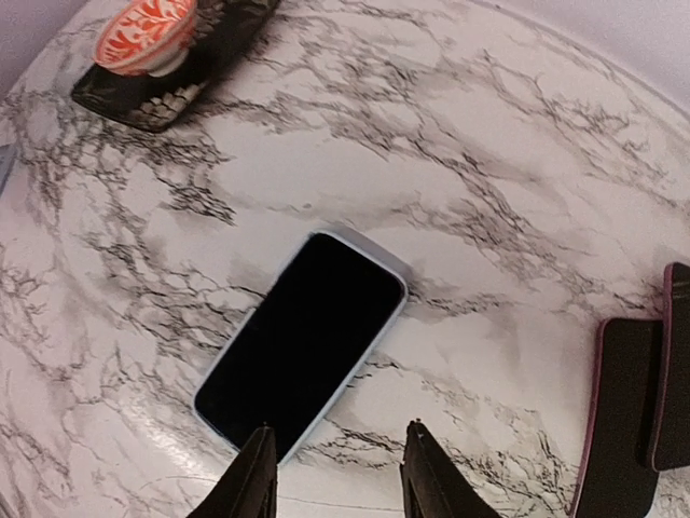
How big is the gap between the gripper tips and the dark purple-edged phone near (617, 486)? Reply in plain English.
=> Measured from the fingertips, the dark purple-edged phone near (617, 486) is 22.3 cm away.
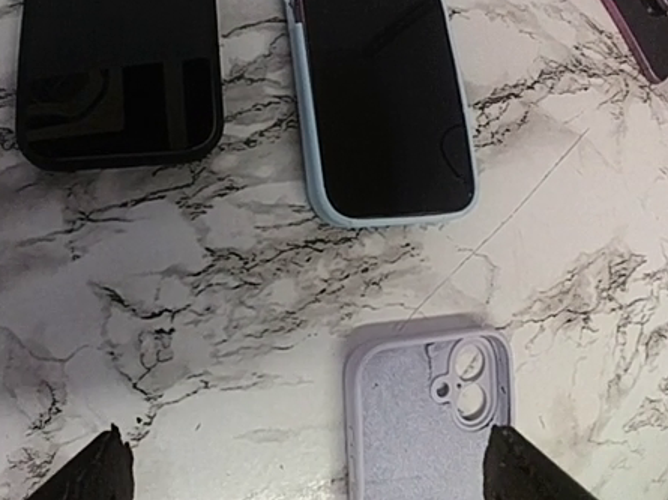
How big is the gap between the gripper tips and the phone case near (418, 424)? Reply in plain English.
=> Measured from the fingertips, the phone case near (418, 424) is 11.5 cm away.
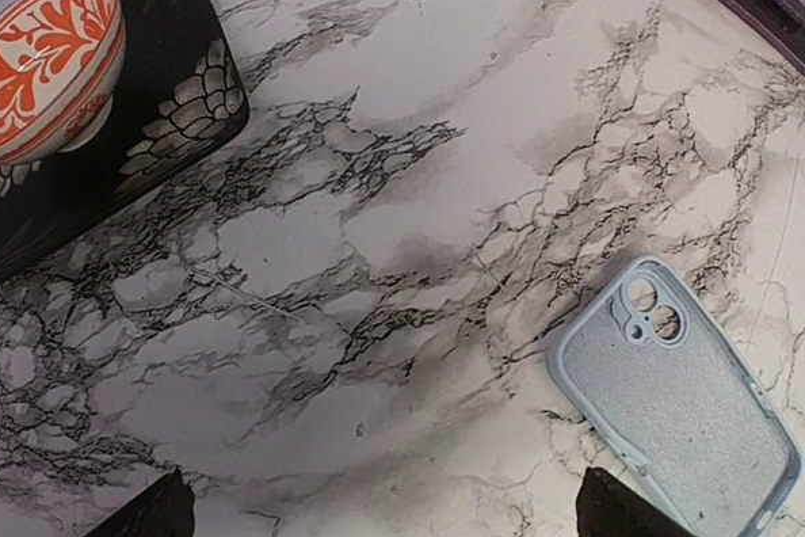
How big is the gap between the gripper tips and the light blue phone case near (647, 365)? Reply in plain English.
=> Measured from the fingertips, the light blue phone case near (647, 365) is 14.5 cm away.
